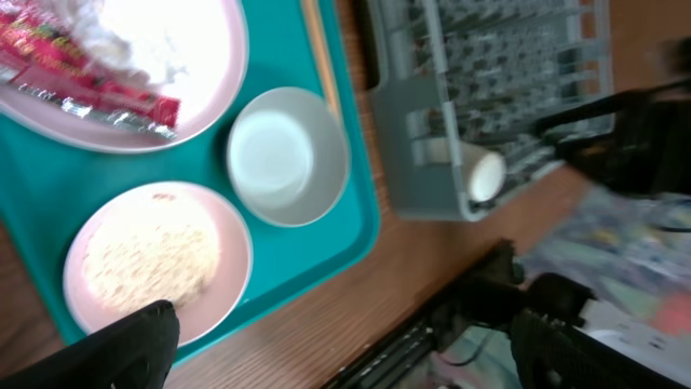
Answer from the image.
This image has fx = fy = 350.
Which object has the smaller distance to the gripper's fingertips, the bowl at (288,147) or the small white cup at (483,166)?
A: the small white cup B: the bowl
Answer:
B
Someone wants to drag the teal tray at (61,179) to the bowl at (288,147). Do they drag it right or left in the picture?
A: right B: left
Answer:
A
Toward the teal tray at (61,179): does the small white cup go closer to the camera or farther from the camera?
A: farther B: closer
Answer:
B
